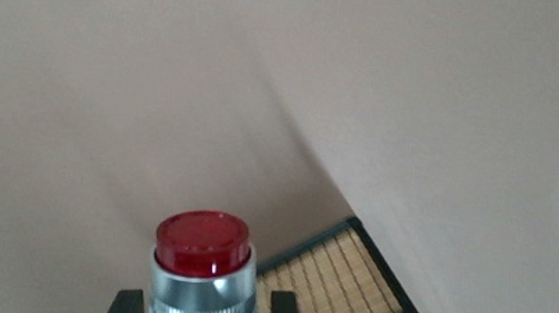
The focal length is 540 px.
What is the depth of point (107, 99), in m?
0.473
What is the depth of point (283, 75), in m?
0.473
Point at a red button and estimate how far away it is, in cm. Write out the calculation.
Location: (201, 243)
Edges: (157, 244), (248, 244)
Size in pixels = 248 - 157 = 91 px
Real size ≈ 2.3 cm
Distance = focal length · real size / size in pixels = 540 · 2.3 / 91 = 13.6 cm
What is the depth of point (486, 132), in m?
0.495
